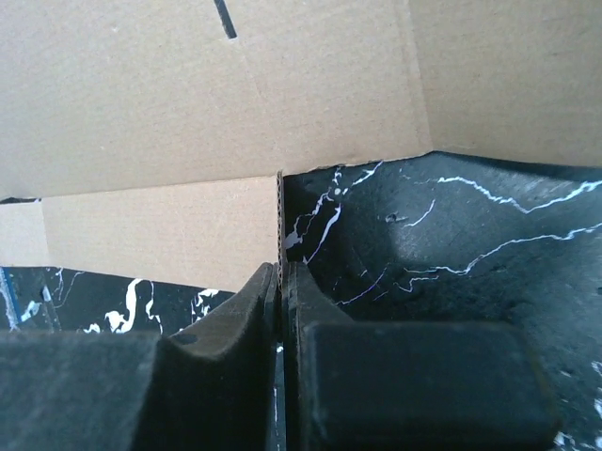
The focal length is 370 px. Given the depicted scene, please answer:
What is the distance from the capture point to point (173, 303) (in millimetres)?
230

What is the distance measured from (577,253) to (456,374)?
11.7 cm

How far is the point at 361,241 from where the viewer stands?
0.16m

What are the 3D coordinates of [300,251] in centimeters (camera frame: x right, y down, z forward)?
(-0.1, 1.1, 17.8)

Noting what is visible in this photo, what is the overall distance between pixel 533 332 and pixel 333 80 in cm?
11.7

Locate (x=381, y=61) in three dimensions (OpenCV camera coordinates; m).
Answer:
(0.029, -0.062, 0.135)

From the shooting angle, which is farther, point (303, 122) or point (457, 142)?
point (303, 122)

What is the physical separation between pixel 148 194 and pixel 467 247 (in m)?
0.18

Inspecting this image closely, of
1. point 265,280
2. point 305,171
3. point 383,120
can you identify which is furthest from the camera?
point 305,171

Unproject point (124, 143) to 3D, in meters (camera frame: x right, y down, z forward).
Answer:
(-0.102, -0.049, 0.212)

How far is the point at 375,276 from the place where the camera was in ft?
0.52

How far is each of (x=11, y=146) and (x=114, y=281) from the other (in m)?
0.13

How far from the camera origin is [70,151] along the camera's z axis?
9.53 inches

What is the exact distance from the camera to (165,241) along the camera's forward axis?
0.23 metres

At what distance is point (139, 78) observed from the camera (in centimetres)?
18.3

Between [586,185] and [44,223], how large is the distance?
1.185 feet

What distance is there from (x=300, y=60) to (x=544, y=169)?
98mm

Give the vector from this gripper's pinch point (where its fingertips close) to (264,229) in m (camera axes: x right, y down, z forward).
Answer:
(-0.010, -0.016, 0.034)

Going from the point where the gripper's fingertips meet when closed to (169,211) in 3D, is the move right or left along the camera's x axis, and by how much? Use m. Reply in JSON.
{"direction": "left", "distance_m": 0.070}

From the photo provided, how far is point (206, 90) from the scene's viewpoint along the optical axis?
0.17 m

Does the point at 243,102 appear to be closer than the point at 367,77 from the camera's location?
No

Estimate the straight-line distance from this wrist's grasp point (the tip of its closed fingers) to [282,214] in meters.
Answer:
0.04

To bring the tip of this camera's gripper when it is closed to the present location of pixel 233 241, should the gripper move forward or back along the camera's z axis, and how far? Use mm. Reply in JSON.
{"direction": "forward", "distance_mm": 46}

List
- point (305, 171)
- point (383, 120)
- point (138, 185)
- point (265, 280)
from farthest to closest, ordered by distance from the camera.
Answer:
point (138, 185) → point (305, 171) → point (383, 120) → point (265, 280)

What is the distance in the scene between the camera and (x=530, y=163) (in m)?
0.13

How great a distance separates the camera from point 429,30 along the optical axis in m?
0.12

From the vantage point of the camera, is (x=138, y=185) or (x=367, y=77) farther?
(x=138, y=185)
